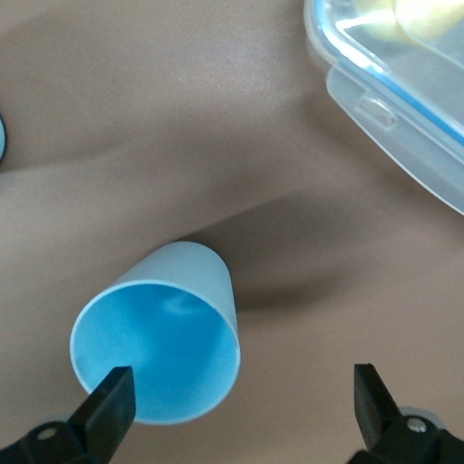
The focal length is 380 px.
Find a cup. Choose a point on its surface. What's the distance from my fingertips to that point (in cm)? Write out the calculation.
Where the fingertips would meet: pixel (245, 369), depth ≈ 16.4 cm
Cup: pixel (163, 321), depth ≈ 23.4 cm
Ahead = object depth − fingertip depth = 23.4 − 16.4 = 7.0 cm
Right of the fingertips ≈ -5.6 cm
Down from the fingertips ≈ -0.5 cm
Straight-line distance = √(ahead² + right² + down²) = √(7.0² + (-5.6)² + (-0.5)²) = 9.0 cm
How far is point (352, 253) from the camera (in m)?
0.247
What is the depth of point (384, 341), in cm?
26.7
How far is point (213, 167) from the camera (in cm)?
22.8
